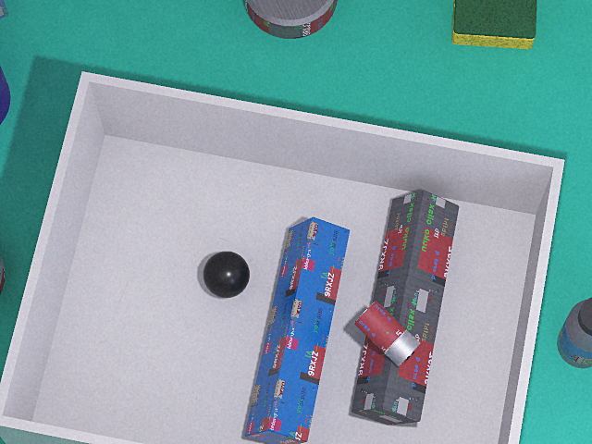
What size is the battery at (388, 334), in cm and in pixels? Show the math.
Real size ≈ 5.1 cm
Edge pixels: (364, 311), (410, 355)
Size in pixels = √((410 - 364)² + (355 - 311)²) = 64 px
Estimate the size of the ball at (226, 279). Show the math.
Real size ≈ 3.9 cm
Edge pixels: (226, 251), (226, 297)
Size in pixels = 297 - 251 = 46 px
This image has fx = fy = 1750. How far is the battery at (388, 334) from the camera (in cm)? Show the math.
Depth = focal length · real size / size in pixels = 1750 · 5.1 / 64 = 139.5 cm
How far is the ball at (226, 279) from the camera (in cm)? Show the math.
Depth = focal length · real size / size in pixels = 1750 · 3.9 / 46 = 148.4 cm
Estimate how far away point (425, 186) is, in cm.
150.4
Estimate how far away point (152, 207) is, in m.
1.521
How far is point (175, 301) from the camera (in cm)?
149.3
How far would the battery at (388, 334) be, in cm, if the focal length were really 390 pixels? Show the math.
Depth = focal length · real size / size in pixels = 390 · 5.1 / 64 = 31.1 cm
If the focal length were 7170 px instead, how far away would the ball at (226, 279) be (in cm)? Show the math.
Depth = focal length · real size / size in pixels = 7170 · 3.9 / 46 = 607.9 cm
